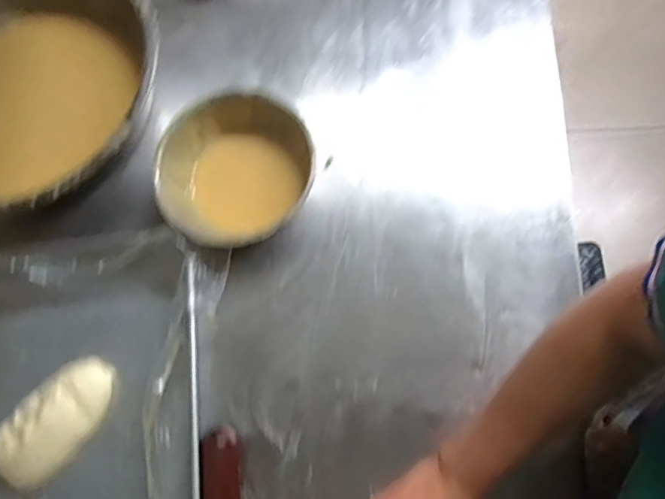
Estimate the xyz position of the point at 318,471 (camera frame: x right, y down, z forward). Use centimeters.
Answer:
(-1.4, 22.5, 51.7)

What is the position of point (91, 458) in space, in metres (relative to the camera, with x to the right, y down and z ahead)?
(-0.247, 0.215, 0.542)

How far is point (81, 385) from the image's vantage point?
545mm

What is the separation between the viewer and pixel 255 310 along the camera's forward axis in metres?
0.556

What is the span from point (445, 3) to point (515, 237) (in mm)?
321

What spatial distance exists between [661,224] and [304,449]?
136.7 centimetres

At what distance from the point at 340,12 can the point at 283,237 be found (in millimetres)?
303

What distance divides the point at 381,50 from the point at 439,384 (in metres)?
0.404

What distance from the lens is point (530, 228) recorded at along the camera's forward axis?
1.776 feet

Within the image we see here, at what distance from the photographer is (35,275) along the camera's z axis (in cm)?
55.3

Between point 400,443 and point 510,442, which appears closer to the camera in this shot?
point 510,442

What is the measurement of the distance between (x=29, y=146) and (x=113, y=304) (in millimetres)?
212

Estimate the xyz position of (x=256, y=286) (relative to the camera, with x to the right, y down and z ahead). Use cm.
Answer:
(-8.2, 4.1, 56.1)

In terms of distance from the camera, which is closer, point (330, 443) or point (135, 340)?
point (330, 443)

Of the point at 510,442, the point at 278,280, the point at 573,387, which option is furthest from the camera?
the point at 278,280

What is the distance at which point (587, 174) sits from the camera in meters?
1.483

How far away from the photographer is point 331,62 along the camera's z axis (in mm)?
634

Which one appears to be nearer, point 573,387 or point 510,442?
point 573,387

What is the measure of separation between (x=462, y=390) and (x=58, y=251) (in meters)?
0.449

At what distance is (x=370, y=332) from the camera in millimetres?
539

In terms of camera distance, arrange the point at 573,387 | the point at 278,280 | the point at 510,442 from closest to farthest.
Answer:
1. the point at 573,387
2. the point at 510,442
3. the point at 278,280

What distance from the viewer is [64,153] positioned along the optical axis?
0.629m

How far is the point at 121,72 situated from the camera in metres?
0.656
